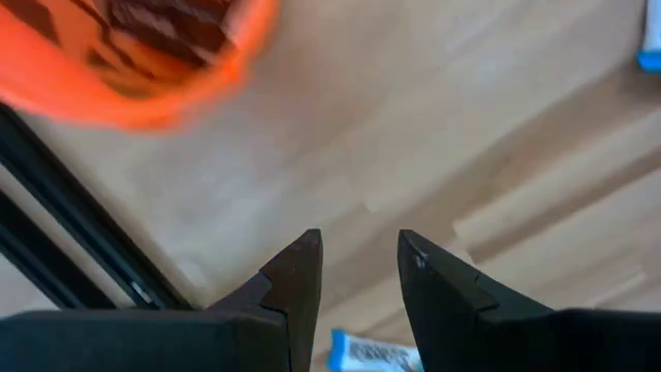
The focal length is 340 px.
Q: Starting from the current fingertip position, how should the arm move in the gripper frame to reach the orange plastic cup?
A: Left 131 mm, then up 48 mm, then forward 52 mm.
